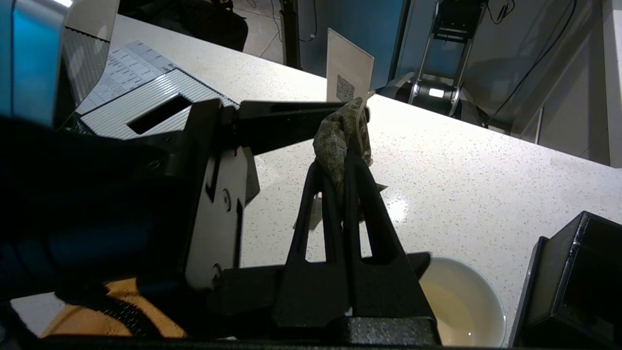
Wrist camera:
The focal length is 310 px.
Seen from the camera, the surface at (600, 227) lies at a depth of 0.316 m.
The estimated depth of the surface at (288, 169) from the camera is 0.495 m.
The segment joining the surface at (606, 216) and the surface at (439, 265) has a length of 0.320 m.
The surface at (549, 179) and the surface at (288, 169) are 0.402 m apart.
